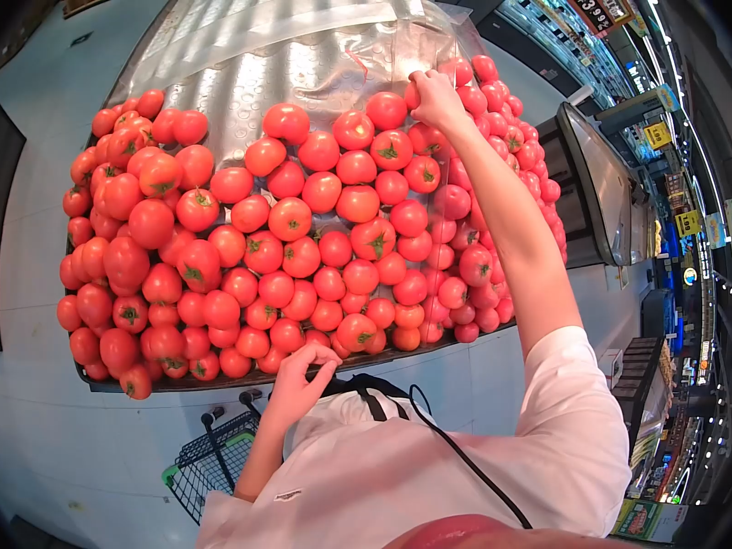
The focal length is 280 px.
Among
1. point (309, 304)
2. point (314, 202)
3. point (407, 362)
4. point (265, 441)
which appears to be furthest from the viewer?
point (407, 362)

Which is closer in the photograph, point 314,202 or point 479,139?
point 479,139

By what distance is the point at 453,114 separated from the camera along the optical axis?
1.206 feet

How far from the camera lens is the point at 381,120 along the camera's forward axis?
0.445 meters

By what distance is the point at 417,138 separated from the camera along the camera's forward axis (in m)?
0.470

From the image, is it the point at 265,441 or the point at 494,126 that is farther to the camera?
the point at 494,126

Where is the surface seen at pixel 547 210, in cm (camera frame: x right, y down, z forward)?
(53.7, -19.2, 69.5)

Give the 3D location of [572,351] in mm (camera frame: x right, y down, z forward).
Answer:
(198, 72, 209)

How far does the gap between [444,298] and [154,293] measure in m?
0.580

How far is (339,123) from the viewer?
435 mm

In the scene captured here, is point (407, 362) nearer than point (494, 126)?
No

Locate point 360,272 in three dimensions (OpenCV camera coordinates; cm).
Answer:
(-1.1, -0.4, 53.1)

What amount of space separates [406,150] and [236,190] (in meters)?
0.299

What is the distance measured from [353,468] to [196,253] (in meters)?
0.358

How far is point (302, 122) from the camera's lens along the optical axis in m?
0.391

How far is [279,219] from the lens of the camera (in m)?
0.433

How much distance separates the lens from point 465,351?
1.748 m

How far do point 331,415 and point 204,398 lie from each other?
3.482ft

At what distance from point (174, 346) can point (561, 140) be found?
8.667ft

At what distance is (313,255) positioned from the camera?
0.493 meters

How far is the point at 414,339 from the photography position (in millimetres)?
641

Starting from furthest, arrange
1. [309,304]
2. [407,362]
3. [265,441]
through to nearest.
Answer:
[407,362], [309,304], [265,441]

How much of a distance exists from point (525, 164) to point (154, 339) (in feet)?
3.023
